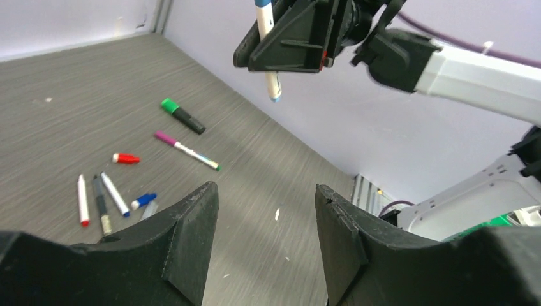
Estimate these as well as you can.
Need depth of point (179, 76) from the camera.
694 mm
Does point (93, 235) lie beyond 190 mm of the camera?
Yes
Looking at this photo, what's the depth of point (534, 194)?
346 mm
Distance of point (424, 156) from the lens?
717 mm
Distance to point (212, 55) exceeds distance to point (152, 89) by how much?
173 mm
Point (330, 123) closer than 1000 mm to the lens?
Yes
